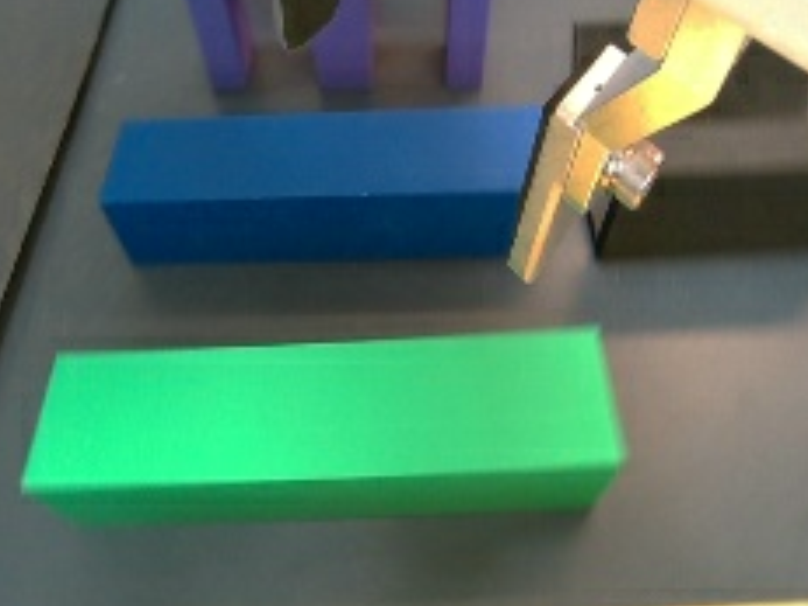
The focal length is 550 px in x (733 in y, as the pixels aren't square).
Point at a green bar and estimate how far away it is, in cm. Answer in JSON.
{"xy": [498, 422], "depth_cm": 18.3}
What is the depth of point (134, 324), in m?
0.249
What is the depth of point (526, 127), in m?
0.241
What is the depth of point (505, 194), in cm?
22.8
